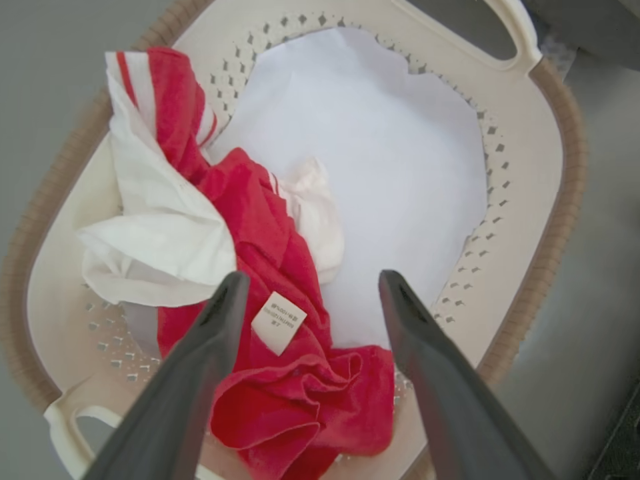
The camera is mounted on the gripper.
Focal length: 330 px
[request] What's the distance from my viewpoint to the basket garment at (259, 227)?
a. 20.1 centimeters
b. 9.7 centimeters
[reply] a
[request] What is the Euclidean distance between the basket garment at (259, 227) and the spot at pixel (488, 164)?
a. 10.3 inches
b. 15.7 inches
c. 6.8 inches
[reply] c
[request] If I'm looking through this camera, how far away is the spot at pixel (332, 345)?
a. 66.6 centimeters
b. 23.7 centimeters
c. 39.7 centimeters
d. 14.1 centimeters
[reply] b
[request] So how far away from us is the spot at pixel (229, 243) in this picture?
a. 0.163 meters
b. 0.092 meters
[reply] a
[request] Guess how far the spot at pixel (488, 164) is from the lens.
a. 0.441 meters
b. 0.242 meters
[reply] b
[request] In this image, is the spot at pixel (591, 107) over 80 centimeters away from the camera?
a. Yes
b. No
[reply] b
